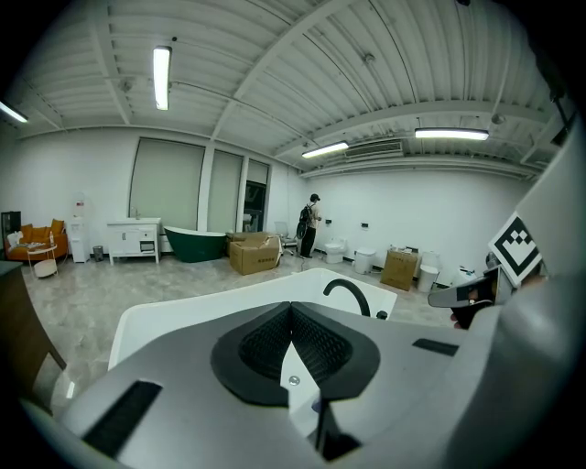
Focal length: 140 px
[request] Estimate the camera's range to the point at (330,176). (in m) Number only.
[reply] 3.89
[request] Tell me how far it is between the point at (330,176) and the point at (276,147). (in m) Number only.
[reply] 1.78
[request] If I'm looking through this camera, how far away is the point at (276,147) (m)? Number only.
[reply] 3.23
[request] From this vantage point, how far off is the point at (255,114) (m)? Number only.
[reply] 1.98
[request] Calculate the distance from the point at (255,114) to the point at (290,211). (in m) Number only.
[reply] 2.83
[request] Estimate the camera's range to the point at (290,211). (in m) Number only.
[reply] 4.35
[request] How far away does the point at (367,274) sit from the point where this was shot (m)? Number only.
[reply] 2.68
